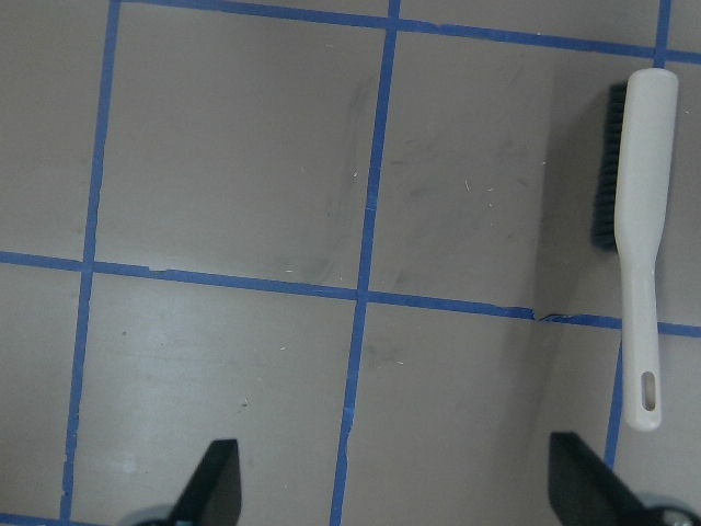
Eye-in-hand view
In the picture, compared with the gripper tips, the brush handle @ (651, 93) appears higher.
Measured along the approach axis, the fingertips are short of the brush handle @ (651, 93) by 253 millimeters.
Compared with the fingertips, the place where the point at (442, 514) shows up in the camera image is lower.
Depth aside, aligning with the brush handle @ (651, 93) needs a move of 217 millimeters right and 165 millimeters up.
